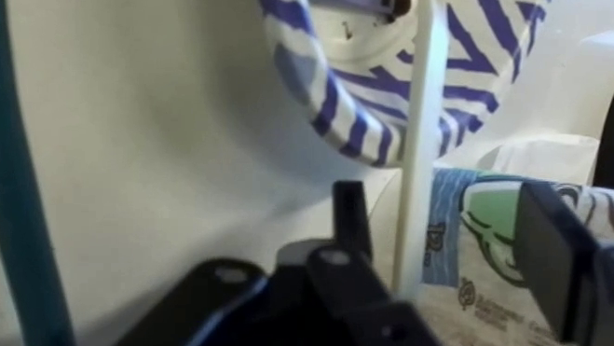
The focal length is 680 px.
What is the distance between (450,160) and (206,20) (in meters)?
0.145

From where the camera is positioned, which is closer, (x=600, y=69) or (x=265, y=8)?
(x=265, y=8)

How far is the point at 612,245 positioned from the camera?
130mm

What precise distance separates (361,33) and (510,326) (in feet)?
0.314

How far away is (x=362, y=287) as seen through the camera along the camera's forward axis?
116 mm

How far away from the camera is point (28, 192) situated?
117 mm

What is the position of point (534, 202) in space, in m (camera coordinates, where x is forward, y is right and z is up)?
(0.154, 0.052, -0.007)

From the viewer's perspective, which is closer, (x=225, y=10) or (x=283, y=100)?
(x=225, y=10)

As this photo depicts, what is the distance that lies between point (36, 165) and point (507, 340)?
0.459 feet

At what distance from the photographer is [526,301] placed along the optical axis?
19.7 centimetres

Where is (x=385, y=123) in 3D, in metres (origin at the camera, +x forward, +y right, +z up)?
(0.167, 0.019, 0.012)

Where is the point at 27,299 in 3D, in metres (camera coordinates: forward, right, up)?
(0.123, -0.050, -0.022)

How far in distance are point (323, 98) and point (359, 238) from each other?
0.099 feet

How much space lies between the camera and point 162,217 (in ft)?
0.543

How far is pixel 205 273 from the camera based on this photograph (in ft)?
0.390

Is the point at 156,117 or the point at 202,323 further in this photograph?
the point at 156,117

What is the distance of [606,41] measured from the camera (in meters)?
0.395

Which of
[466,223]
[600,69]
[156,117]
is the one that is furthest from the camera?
[600,69]

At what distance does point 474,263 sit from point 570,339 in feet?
0.237

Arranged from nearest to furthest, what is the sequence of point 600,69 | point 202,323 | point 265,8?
point 202,323
point 265,8
point 600,69

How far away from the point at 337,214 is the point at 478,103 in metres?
0.075

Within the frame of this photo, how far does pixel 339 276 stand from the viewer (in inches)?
4.72

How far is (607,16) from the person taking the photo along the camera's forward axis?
0.385 metres
